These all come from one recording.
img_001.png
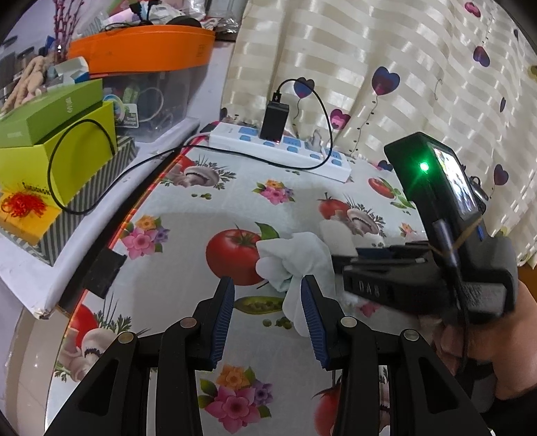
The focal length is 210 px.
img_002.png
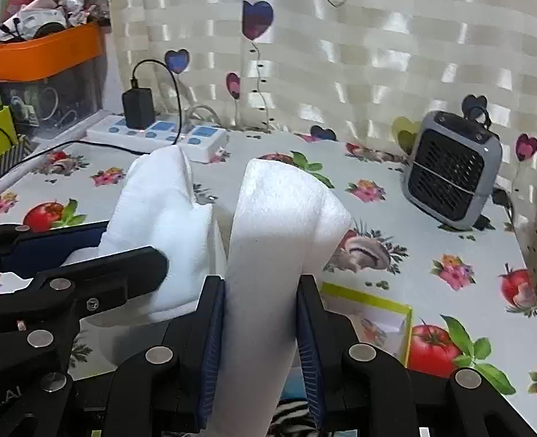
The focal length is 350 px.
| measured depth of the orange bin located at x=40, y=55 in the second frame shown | 47.6 cm |
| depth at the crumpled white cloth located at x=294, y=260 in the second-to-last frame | 17.1 cm |
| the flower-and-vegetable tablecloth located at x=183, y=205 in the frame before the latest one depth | 23.8 cm |
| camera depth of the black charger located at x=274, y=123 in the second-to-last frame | 33.6 cm |
